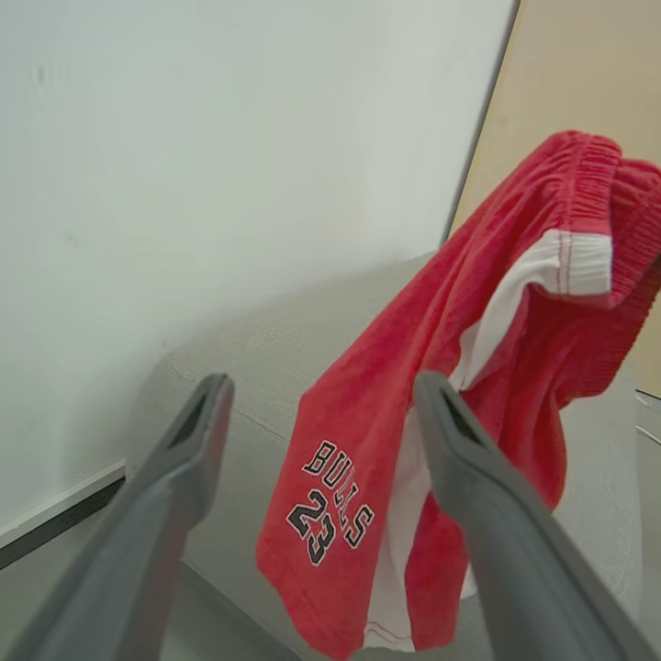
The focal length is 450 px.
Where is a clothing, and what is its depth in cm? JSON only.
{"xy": [566, 232], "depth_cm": 14.6}
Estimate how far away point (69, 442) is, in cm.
57.9
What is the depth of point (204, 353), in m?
0.533
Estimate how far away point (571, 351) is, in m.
0.173
